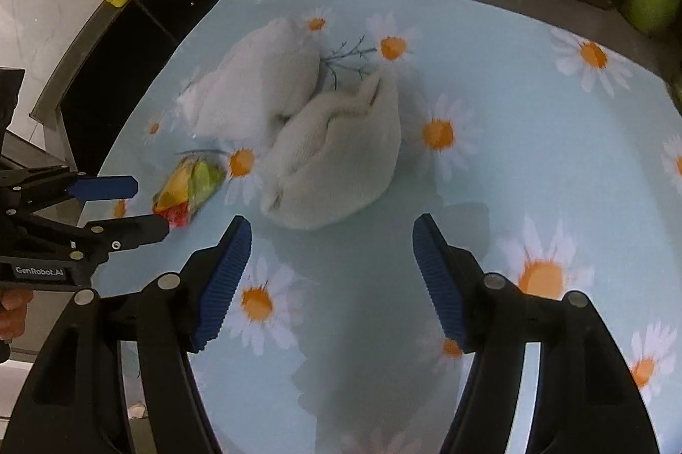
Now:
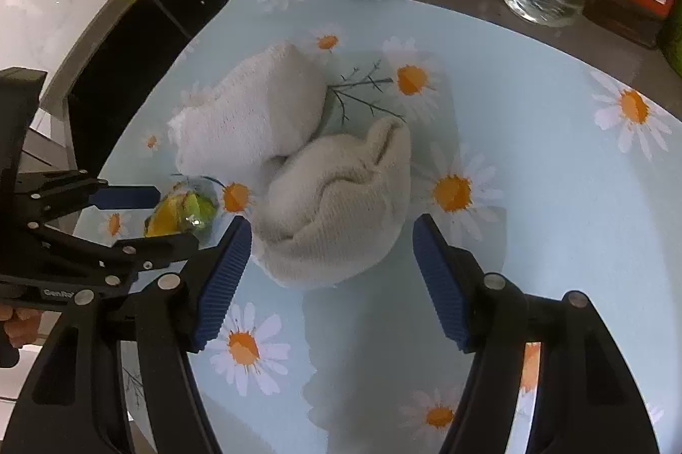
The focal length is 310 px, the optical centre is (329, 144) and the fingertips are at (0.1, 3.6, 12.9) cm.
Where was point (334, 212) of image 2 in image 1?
[335, 155]
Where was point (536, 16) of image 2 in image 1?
out of view
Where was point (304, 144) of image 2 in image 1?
[303, 106]
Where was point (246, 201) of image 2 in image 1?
[252, 164]
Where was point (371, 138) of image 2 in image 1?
[362, 90]
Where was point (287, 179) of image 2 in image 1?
[289, 138]
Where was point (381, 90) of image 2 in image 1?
[367, 58]
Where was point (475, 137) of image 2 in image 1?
[453, 88]
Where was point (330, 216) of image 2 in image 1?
[330, 160]
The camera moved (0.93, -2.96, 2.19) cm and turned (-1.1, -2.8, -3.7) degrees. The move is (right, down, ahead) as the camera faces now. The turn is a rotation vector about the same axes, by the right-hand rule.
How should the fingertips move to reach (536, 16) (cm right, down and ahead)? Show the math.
Same point in image 1: out of view, so can't triangulate
Depth ≈ 15.9 cm
Right of the camera ≈ 13.8 cm
Down from the camera ≈ -8.5 cm
Offset = (right, down, depth) - fingertips = (13.8, -8.5, 15.9) - (0.1, 3.6, 12.9) = (13.7, -12.1, 3.0) cm
Is that point where the fingertips would close? no
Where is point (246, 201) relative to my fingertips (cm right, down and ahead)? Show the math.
Same point in image 1: (252, 164)
Lens distortion: small
With the camera's turn undone = (252, 164) rotated by (1.1, 2.8, 3.7) degrees = (267, 153)
Parallax in y = 153 - 201 = -48 px
Pixels from centre = 153 - 144 = 9 px
Depth = (focal length * move down - pixels from centre * move ahead) / parallax = (310 * (-2.96) - 9 * 2.19) / (-48) = (-917.6 - 19.71) / (-48) = -937.31 / (-48) = 19.5 cm
Right of the camera ≈ -5.4 cm
Down from the camera ≈ 3.7 cm
Offset = (right, down, depth) - fingertips = (-5.4, 3.7, 19.5) - (0.1, 3.6, 12.9) = (-5.5, 0.1, 6.6) cm
Is that point where the fingertips would close? no
